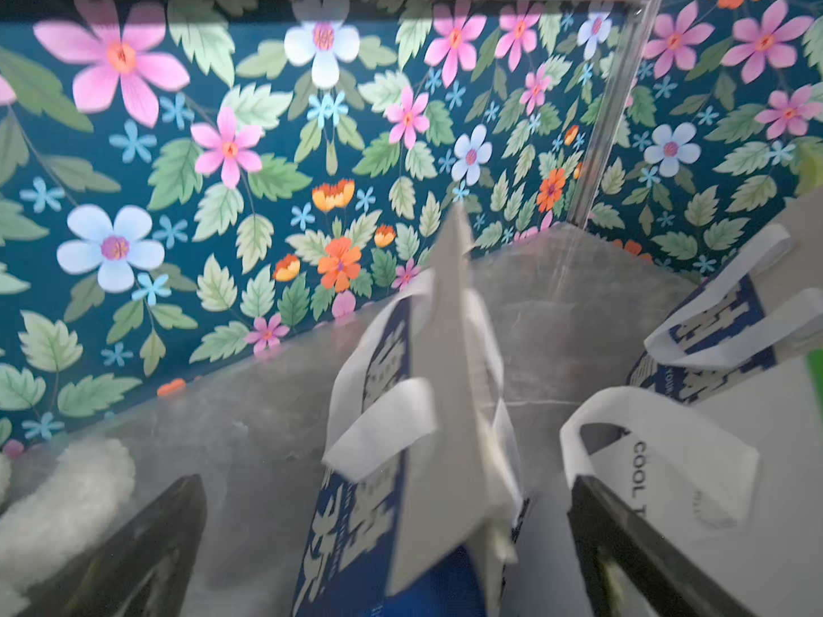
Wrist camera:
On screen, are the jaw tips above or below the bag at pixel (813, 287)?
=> below
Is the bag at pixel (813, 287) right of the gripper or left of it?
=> right
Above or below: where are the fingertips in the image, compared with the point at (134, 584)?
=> above
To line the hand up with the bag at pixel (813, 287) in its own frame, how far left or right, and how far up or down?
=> right 27.6 cm, down 2.7 cm
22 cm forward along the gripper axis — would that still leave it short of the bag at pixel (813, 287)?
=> no
